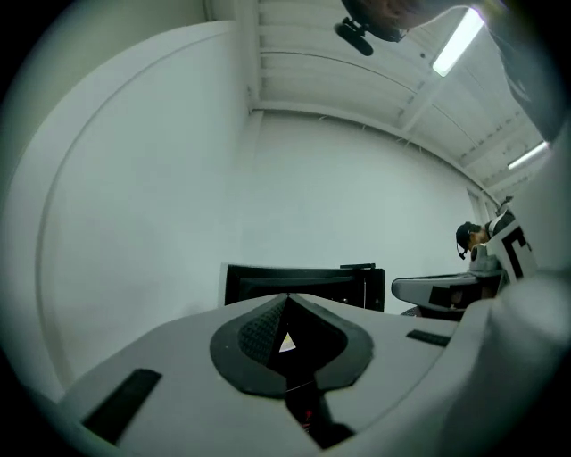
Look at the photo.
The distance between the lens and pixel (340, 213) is one hundred nine centimetres.
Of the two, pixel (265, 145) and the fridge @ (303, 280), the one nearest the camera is the fridge @ (303, 280).
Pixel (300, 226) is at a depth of one hundred five centimetres.
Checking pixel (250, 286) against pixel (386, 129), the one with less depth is pixel (250, 286).
